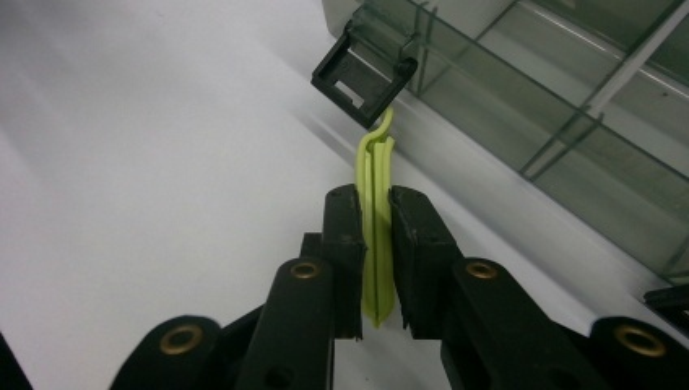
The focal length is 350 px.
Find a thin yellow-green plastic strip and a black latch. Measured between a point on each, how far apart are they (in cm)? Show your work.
Thin yellow-green plastic strip: at (376, 143), depth ~ 9.1 cm
Black latch: at (343, 72), depth ~ 10.7 cm
Offset across the image ~ 2.6 cm
Depth offset = 10.7 - 9.1 = 1.6 cm
Total distance = sqrt(offset across the image**2 + depth offset**2) = sqrt(2.6**2 + 1.6**2) = 3.1 cm
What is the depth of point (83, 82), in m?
0.15
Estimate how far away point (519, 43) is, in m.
0.13
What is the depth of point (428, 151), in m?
0.12
